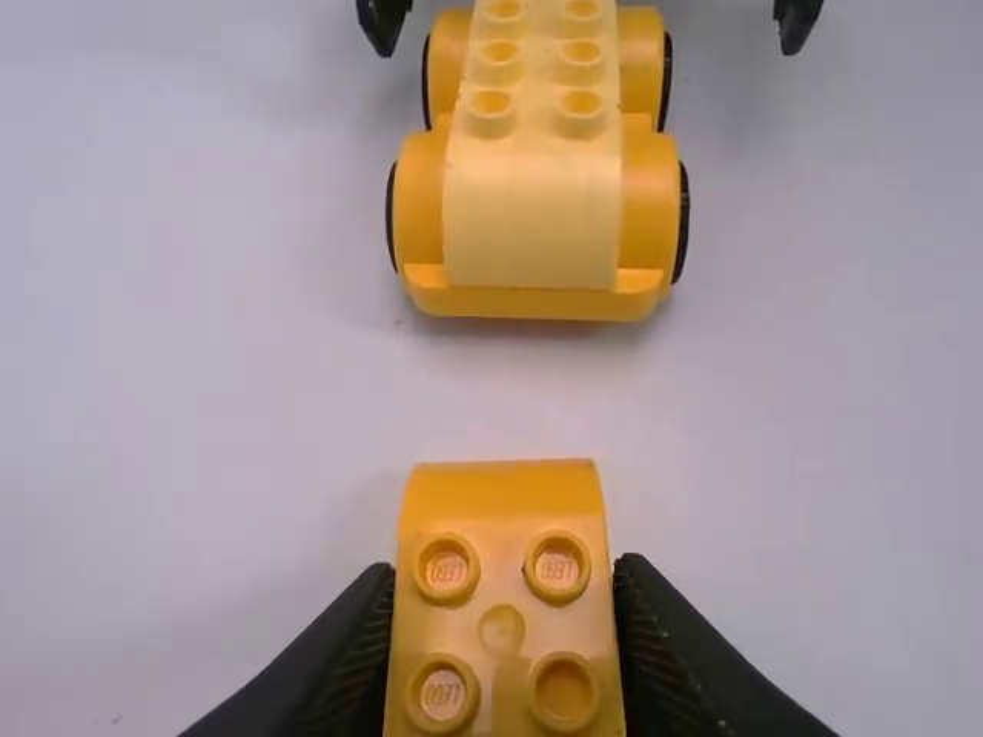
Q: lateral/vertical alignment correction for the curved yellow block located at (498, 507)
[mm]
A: Left: 1 millimetre and up: 14 millimetres
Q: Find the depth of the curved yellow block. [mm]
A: Around 92 millimetres
